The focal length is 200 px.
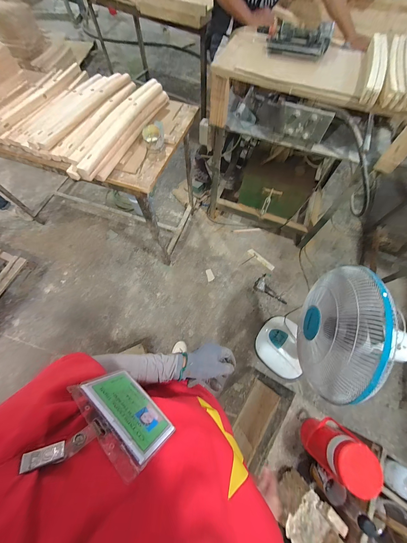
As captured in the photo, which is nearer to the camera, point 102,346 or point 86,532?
point 86,532

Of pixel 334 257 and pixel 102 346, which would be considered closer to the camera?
pixel 102 346

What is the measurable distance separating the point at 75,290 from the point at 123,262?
410 mm

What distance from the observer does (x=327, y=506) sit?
19.83 inches

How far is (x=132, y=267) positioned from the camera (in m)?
1.54

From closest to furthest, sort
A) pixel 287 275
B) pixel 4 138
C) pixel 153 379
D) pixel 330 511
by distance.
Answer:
pixel 153 379 → pixel 330 511 → pixel 4 138 → pixel 287 275

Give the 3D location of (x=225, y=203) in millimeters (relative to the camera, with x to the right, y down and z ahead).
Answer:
(174, -542, 1566)

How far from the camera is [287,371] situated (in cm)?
126.0

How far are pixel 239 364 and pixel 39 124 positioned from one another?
66.91 inches

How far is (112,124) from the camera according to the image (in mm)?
812

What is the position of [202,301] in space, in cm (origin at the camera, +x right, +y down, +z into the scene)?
(-0.5, 21.8, 145.0)

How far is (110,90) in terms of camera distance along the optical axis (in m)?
1.03

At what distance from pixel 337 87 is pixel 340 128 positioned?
0.945 feet

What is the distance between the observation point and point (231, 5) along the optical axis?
100.9cm

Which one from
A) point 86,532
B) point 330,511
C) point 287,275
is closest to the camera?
point 86,532

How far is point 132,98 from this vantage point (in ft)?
2.98

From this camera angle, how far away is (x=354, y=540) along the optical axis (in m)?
0.48

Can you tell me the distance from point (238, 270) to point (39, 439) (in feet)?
4.81

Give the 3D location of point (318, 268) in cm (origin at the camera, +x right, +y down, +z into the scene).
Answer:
(89.0, -2.1, 152.7)

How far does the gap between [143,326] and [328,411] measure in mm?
1317

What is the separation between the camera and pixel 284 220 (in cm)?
148.8

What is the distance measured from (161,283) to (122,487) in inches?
54.69

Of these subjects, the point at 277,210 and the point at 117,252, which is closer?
the point at 277,210
